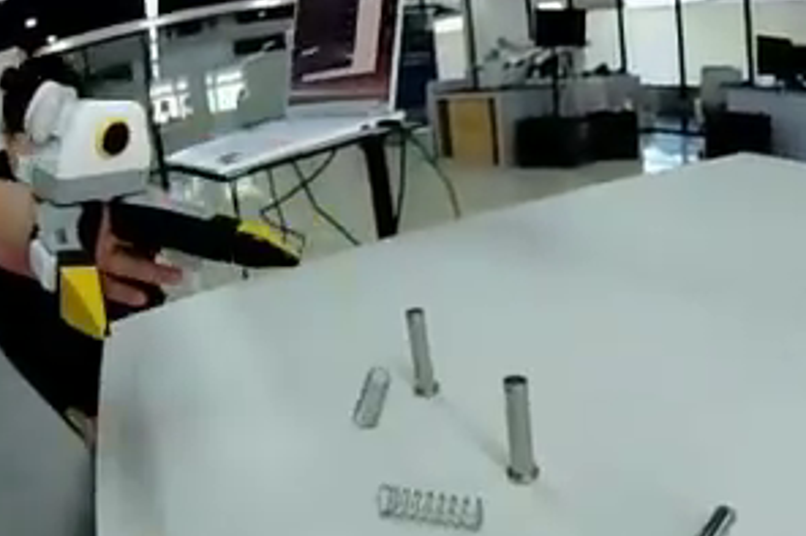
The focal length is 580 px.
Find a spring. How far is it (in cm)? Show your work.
Location: (398, 504)
Edge pixels: (380, 499), (483, 515)
Size in pixels = √((483 − 380)² + (515 − 499)²) = 104 px
Real size ≈ 5.7 cm
Depth = focal length × real size / size in pixels = 580 × 5.7 / 104 = 31.8 cm
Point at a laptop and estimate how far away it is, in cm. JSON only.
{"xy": [344, 47], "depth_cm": 78.4}
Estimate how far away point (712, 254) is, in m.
0.70
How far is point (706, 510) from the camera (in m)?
0.27
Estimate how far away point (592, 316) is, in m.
0.54
